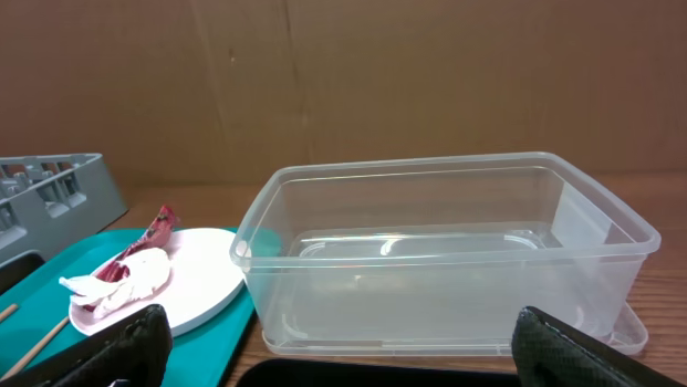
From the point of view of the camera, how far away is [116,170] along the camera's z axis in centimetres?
70.4

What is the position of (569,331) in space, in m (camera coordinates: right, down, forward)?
(0.048, 0.029, 0.076)

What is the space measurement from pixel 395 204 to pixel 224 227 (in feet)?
0.86

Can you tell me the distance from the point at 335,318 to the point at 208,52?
0.48 meters

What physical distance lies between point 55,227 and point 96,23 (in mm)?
336

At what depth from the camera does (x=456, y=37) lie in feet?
1.71

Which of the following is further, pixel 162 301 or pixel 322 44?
pixel 322 44

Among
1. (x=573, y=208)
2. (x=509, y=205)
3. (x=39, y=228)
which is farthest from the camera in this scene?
(x=39, y=228)

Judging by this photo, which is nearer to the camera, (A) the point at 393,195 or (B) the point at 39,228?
(A) the point at 393,195

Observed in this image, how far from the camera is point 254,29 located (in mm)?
550

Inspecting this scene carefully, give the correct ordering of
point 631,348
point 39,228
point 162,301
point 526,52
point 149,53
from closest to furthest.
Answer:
point 631,348, point 162,301, point 39,228, point 526,52, point 149,53

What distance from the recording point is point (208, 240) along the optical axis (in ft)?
1.53

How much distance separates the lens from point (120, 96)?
0.63m

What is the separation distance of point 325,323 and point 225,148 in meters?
0.45

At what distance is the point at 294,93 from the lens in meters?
0.59

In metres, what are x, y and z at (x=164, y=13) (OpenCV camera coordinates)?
(-0.281, -0.282, 0.555)

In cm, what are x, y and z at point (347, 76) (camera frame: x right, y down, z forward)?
(0.7, -18.4, 56.6)

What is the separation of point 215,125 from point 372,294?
47.6 centimetres

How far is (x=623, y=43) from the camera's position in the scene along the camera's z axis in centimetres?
50.0

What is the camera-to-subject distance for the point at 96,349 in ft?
0.22

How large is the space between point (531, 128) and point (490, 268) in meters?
0.40

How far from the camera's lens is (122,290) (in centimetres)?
37.0

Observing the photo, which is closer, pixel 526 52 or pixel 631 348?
pixel 631 348
